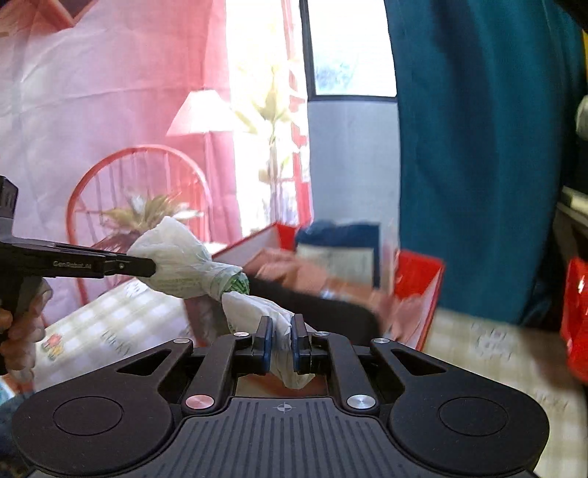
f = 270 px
**depth check: the surface at (87, 328) vs the bag seen at (257, 308), which is farther**
the surface at (87, 328)

